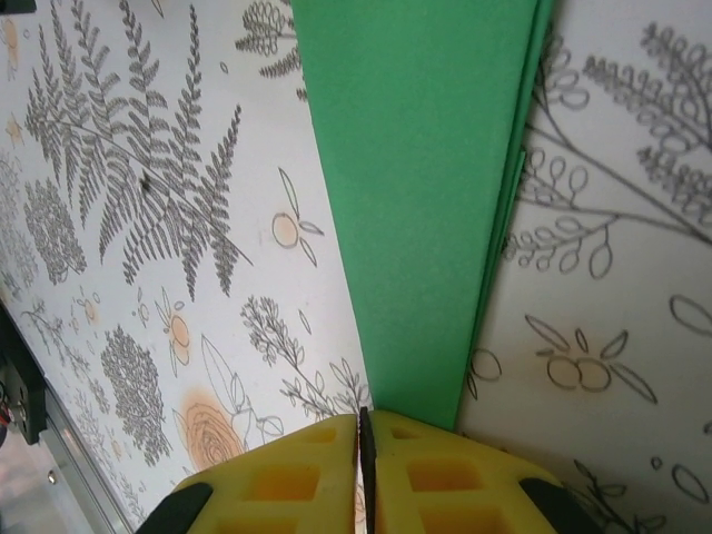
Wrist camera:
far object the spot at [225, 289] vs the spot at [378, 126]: the spot at [225, 289]
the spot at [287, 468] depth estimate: 70 millimeters
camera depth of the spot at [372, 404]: 94 millimeters
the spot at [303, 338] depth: 104 millimeters
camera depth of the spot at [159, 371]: 160 millimeters
